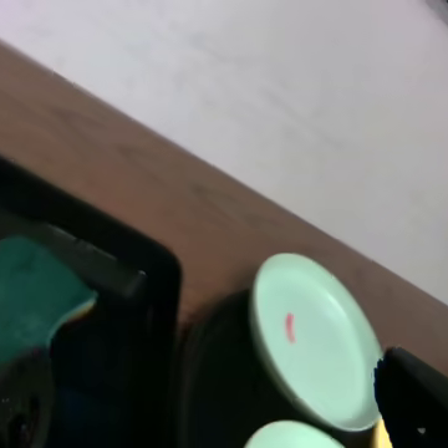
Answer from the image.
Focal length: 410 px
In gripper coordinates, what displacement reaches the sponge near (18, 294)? left 11.6 cm, down 6.9 cm and forward 12.4 cm
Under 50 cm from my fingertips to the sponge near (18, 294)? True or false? true
